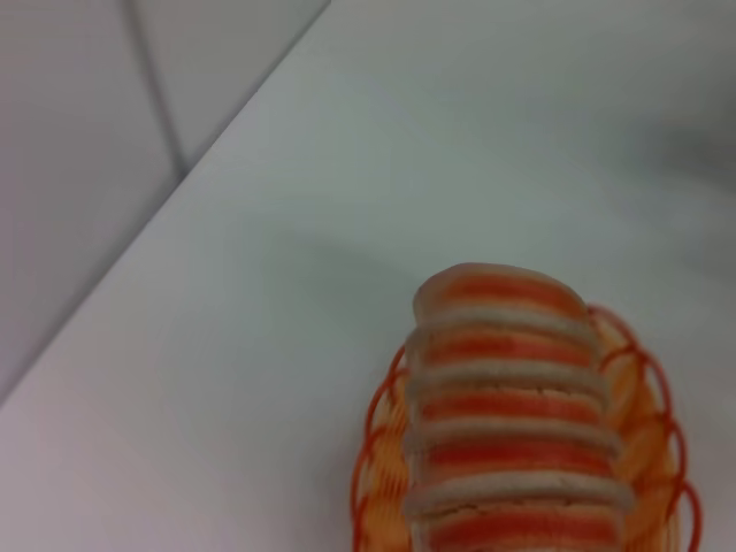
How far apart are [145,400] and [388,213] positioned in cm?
18.1

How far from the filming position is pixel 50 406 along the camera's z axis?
37.8cm

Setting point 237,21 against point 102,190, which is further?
point 237,21

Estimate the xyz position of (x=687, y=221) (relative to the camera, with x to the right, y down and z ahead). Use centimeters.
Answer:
(19.3, -3.5, 41.8)

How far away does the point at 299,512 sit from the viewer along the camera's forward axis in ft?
1.097

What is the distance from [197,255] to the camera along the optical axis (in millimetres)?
431

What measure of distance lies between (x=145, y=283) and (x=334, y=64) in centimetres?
22.5

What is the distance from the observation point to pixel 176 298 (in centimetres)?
41.3

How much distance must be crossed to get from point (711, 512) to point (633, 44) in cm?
34.5

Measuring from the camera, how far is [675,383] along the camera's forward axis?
1.174 ft

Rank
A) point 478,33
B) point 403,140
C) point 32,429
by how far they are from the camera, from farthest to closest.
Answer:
point 478,33, point 403,140, point 32,429

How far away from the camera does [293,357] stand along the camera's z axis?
1.259ft

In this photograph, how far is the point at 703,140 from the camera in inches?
17.93

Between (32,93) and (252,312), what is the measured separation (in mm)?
157

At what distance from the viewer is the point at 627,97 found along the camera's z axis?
0.485 meters

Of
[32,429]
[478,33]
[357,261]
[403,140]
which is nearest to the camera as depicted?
[32,429]

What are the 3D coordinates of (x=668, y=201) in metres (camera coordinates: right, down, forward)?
(0.186, -0.047, 0.428)

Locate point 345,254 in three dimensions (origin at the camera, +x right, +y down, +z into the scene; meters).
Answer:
(-0.009, -0.015, 0.422)

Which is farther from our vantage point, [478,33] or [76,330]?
[478,33]

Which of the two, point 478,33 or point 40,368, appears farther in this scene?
point 478,33

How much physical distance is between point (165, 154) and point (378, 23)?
217mm

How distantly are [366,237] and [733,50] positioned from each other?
308mm

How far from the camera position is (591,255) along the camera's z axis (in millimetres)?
408
